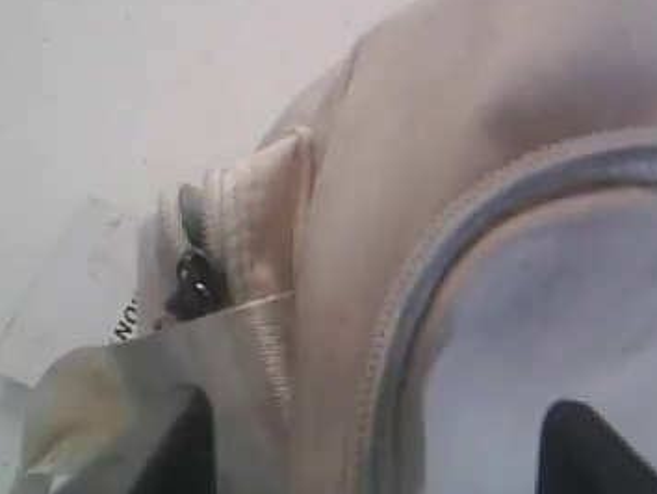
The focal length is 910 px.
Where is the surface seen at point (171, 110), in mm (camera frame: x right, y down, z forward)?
(-60, -52, 352)

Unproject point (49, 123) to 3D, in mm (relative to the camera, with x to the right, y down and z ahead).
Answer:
(-102, -46, 343)

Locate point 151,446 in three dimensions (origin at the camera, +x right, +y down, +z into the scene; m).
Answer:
(-0.019, 0.021, 0.100)

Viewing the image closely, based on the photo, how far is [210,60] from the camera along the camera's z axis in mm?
361

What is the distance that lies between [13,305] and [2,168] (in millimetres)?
51

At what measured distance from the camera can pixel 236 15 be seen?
0.369 meters

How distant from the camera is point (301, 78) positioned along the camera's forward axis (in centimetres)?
36.4

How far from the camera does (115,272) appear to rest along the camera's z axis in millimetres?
327

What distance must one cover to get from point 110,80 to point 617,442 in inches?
11.34

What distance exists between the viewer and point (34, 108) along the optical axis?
34.4 centimetres

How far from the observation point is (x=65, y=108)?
346 mm

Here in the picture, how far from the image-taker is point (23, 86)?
34.6cm

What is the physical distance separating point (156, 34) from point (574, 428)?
0.291m

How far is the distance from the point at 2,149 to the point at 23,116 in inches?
0.58

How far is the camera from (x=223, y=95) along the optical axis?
0.357 metres

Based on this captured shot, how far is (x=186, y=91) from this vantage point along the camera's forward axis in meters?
0.355
